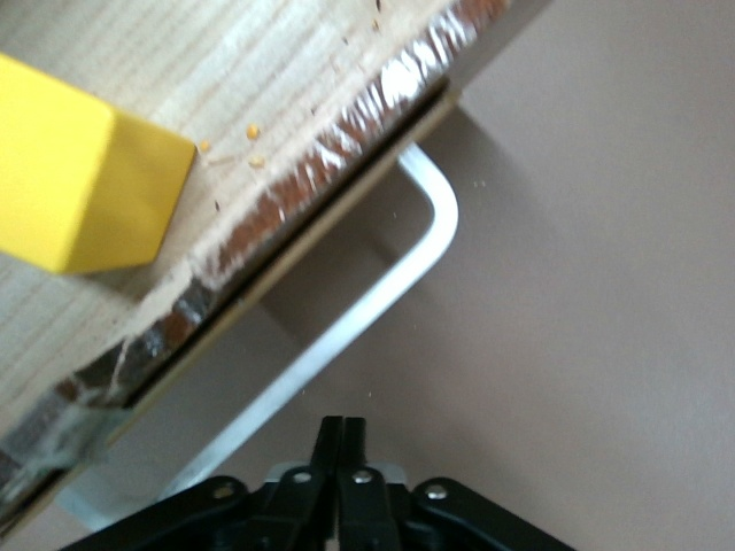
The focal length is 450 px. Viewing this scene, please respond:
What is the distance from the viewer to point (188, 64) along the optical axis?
0.164m

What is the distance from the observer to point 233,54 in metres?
0.162

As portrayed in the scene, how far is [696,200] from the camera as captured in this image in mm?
264

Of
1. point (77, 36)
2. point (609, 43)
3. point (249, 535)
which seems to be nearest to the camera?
point (249, 535)

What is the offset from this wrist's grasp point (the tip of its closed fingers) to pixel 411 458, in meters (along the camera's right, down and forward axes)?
(0.037, 0.056, 0.130)

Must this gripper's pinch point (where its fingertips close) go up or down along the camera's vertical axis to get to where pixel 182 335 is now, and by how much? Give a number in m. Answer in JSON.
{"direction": "up", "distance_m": 0.048}

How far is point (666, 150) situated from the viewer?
0.263 metres

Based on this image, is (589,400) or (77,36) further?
(589,400)

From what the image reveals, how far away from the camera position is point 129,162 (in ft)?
0.424

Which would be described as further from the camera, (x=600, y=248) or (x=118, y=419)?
(x=600, y=248)

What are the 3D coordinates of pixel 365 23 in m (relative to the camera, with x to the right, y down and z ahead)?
(-0.002, -0.092, 0.158)

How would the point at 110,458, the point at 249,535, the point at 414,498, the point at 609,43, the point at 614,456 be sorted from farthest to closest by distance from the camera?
the point at 110,458 > the point at 614,456 > the point at 609,43 > the point at 414,498 > the point at 249,535

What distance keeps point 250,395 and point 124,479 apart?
4.47 inches

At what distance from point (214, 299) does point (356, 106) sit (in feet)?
0.194

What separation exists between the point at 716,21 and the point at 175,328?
12.91 inches

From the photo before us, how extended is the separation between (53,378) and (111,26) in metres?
0.140

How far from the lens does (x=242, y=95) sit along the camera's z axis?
6.45 inches

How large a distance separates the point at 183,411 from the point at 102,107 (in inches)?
9.40

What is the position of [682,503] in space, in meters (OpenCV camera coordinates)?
(0.198, 0.142, 0.281)

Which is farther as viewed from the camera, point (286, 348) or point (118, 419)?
point (286, 348)

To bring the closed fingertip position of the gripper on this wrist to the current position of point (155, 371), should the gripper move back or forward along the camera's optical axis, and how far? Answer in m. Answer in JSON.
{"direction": "back", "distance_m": 0.040}

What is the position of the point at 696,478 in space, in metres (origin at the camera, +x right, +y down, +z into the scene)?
(0.206, 0.125, 0.279)

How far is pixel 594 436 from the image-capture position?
0.926 ft

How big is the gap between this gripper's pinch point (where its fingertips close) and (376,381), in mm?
128

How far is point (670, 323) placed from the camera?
272mm

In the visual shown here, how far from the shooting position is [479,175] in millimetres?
273

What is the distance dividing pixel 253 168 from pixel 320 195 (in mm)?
68
